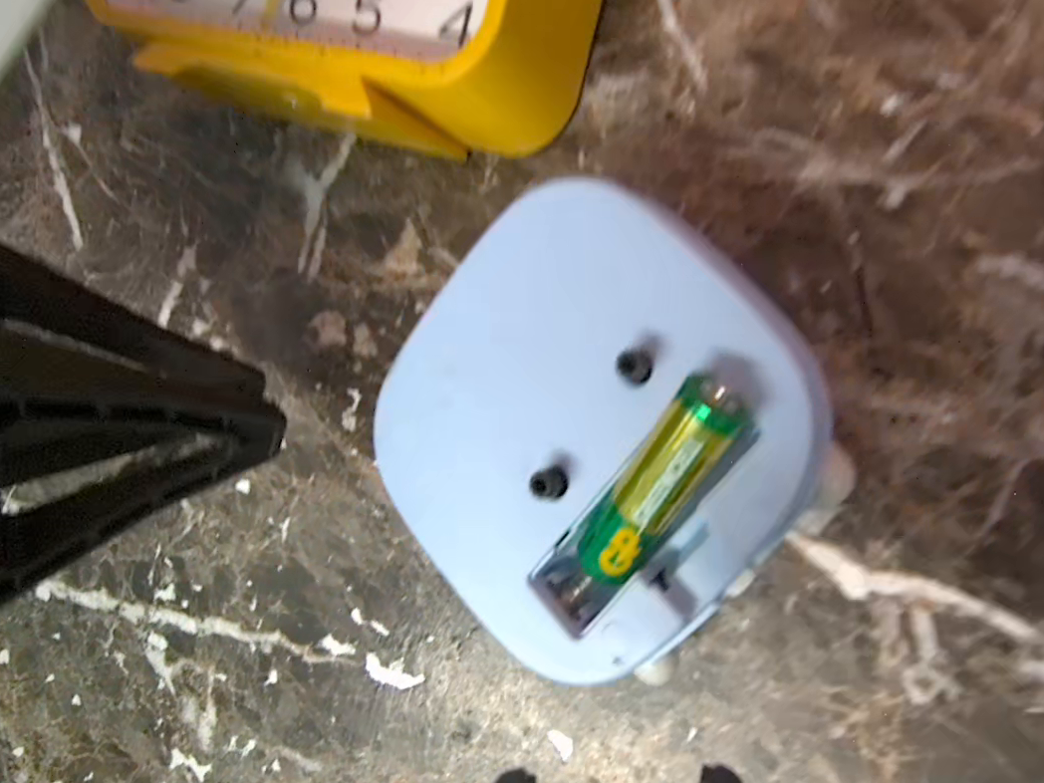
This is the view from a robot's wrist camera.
Query: The yellow clock stays where it is. Does the pale blue alarm need to move up or down in the image to get there?
Result: up
Query: Is the pale blue alarm too wide for the fingers, given they open to 60 mm? Return a boolean.
Result: true
Query: Which direction in the image, down or up, should the yellow clock be moved toward the green-and-gold battery?
Result: down
